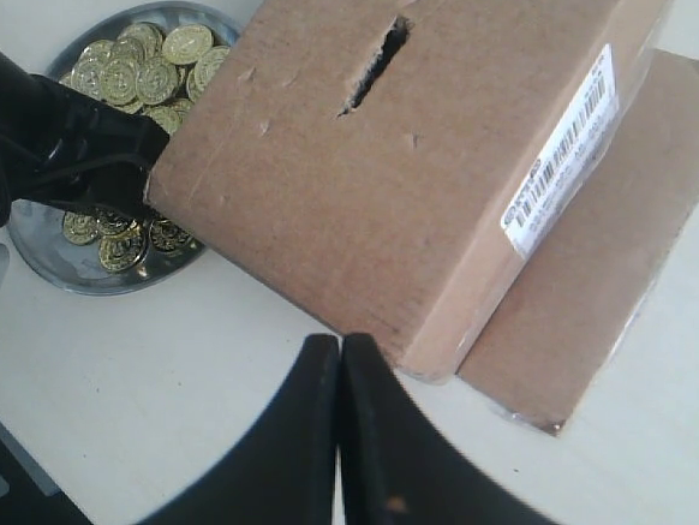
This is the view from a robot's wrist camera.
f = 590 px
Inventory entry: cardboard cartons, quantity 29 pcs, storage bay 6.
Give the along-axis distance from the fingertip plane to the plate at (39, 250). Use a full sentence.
For the fingertips to be even with the plate at (39, 250), the arm must advance 25.0 centimeters.

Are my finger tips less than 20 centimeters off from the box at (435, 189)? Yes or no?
yes

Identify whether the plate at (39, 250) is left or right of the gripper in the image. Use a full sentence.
Relative to my fingers, the plate at (39, 250) is on my left.

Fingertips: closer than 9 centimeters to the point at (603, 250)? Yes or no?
no

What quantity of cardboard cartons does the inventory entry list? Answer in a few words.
29 pcs

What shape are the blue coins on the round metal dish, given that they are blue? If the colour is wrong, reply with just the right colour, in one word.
Gold

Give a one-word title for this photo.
Treasure

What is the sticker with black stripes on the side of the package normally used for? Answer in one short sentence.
It is scanned to identify or track an item.

